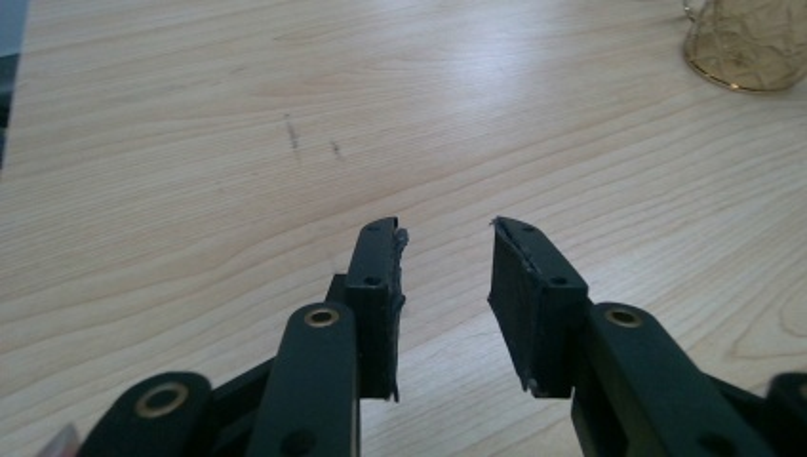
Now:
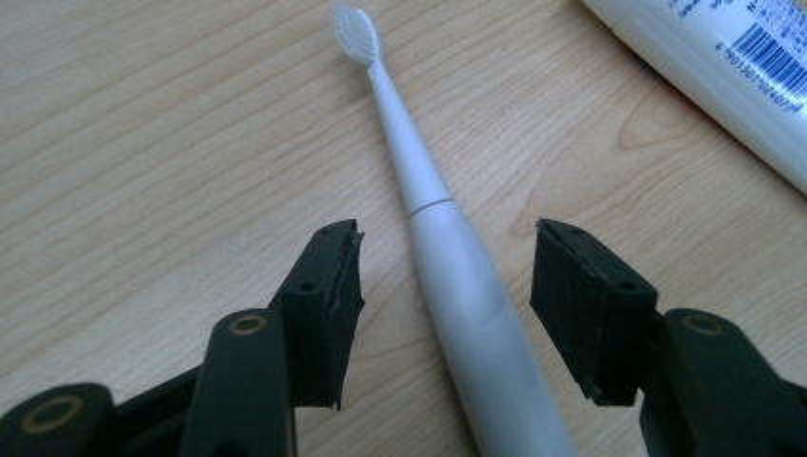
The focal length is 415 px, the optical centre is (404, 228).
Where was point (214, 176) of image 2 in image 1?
[600, 213]
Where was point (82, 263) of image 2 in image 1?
hidden
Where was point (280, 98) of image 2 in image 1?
[638, 172]
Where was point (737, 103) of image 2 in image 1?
out of view
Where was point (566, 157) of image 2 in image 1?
out of view
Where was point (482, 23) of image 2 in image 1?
[778, 145]
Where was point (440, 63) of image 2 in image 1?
[752, 166]
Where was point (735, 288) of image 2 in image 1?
out of view
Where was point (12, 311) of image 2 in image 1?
[473, 275]
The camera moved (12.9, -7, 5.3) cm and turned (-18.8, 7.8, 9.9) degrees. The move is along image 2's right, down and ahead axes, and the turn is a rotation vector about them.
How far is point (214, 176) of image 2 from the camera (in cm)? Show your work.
Match in image 1: (600, 213)
Lens distortion: small
With the camera's turn undone = (600, 213) rotated by (18.8, -7.8, -9.9) degrees = (530, 44)
Shift in x = 530 - 214 = 316 px
Pixels from centre = 530 - 404 = 126 px
Depth = (focal length * move right - pixels from centre * move ahead) / shift = (415 * 12.9 - 126 * 5.3) / 316 = (5353.5 - 667.8) / 316 = 4685.7 / 316 = 14.8 cm
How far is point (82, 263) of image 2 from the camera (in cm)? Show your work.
Match in image 1: hidden, so can't triangulate
Depth by eye ≈ 13.6 cm
